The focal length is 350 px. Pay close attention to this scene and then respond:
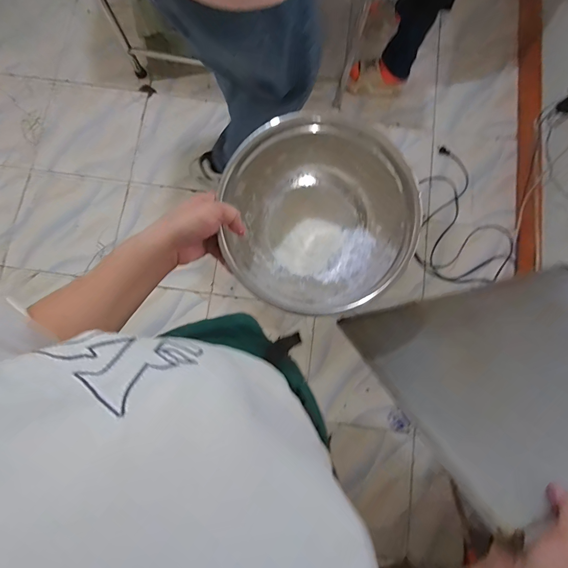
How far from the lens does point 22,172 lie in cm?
140.9

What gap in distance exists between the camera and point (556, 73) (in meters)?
1.247

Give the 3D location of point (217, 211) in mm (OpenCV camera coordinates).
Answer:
(-72, -79, 379)

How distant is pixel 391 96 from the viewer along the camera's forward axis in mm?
1445

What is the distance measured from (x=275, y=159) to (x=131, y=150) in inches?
48.43

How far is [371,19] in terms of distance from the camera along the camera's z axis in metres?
1.394

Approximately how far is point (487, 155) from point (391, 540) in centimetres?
148.4

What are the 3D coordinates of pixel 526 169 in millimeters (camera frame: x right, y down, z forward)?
(949, -451, 1370)

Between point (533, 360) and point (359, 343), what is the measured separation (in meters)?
0.211

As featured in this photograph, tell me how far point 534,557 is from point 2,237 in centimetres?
173.5

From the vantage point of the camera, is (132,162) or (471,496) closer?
(471,496)

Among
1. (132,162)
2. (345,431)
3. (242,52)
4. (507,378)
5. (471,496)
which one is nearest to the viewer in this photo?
(471,496)

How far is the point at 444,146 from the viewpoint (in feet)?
4.769

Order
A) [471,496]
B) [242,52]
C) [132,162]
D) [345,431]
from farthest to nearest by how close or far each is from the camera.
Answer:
[132,162]
[345,431]
[242,52]
[471,496]

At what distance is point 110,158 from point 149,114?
0.821 feet

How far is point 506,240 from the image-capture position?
139.3 cm

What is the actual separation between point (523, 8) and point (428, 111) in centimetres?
67.0

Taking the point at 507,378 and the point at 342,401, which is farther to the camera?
the point at 342,401

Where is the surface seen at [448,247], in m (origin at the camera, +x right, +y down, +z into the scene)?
(0.647, -0.144, 1.390)

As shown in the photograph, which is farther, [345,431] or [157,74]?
[157,74]

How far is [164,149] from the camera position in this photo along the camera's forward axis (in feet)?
4.686

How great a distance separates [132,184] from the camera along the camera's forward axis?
1.421 meters

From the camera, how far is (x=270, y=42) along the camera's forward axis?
65.5 centimetres
